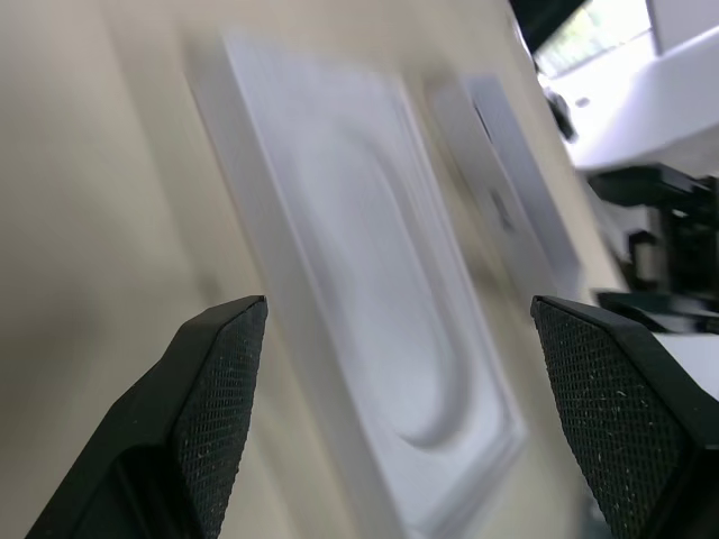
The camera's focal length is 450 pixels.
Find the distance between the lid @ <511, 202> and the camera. The lid @ <511, 202> sits about 31.5 centimetres away.
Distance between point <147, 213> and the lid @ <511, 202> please Looks like 25.7 centimetres.
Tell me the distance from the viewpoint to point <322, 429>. I'd estimate 14.2 centimetres.
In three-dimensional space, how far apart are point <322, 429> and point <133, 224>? 8.4 centimetres or so.
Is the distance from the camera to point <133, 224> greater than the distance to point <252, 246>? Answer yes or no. no
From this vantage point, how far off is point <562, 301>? Maybe 9.7 centimetres.
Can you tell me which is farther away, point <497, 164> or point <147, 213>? point <497, 164>
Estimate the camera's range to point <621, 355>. Depth: 7.0 centimetres.
